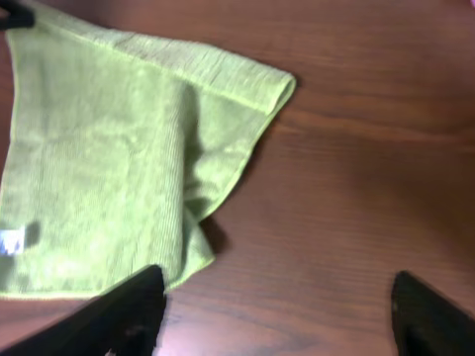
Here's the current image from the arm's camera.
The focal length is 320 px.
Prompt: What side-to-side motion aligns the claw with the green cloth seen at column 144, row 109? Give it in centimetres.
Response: 13.3 to the left

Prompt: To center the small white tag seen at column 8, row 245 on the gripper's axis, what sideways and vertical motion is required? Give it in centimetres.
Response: 25.0 to the left, 10.9 down

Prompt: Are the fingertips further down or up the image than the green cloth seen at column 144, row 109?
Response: down

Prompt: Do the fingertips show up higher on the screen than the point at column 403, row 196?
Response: no

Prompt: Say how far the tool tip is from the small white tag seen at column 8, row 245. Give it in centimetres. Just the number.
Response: 32.0

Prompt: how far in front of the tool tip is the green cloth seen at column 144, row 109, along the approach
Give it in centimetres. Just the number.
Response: 24.4

